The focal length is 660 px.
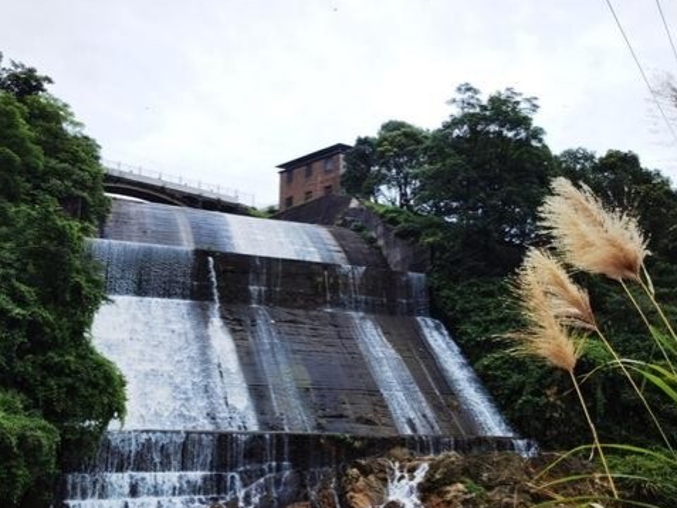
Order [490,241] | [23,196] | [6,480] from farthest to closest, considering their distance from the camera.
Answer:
[490,241] → [23,196] → [6,480]

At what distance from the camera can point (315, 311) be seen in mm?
16523

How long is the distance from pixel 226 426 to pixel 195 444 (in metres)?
1.42

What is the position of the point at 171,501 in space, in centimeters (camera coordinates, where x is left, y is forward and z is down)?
(238, 916, 353)

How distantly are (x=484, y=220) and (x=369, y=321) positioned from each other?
4276mm

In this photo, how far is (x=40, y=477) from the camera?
317 inches

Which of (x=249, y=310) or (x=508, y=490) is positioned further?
(x=249, y=310)

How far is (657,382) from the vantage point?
65.4 inches

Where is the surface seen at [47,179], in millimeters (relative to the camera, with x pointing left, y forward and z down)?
(6387, 14171, -1641)

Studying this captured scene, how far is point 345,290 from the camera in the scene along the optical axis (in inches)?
680

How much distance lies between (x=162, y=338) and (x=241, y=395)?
232 centimetres

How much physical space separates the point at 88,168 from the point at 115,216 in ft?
12.7

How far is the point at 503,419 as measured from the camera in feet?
46.4

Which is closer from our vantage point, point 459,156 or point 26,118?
point 26,118

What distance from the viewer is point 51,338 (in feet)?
28.5

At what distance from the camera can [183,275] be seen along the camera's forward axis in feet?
51.5

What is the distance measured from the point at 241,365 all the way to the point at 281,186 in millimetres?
24996

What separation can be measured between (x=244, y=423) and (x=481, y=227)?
30.6ft

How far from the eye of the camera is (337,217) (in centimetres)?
2494

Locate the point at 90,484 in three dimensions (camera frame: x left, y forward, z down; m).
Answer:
(3.47, 8.93, 3.23)

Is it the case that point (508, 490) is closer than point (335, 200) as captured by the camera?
Yes

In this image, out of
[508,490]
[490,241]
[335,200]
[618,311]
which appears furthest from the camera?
[335,200]

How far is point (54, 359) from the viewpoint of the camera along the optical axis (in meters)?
8.42
